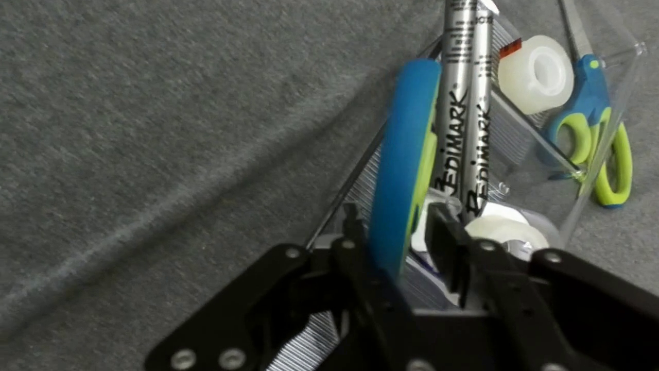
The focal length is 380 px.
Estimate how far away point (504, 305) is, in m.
0.090
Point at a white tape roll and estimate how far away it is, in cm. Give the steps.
Pixel: (540, 75)
Edges: (517, 50), (561, 105)
Size in pixels = sqrt((561 - 517)**2 + (105 - 50)**2) = 70 px
Physical size ~ 5.2 cm
Distance = focal length * physical size / size in pixels = 380 * 5.2 / 70 = 28.2 cm
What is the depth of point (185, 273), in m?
0.189
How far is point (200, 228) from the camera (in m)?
0.193
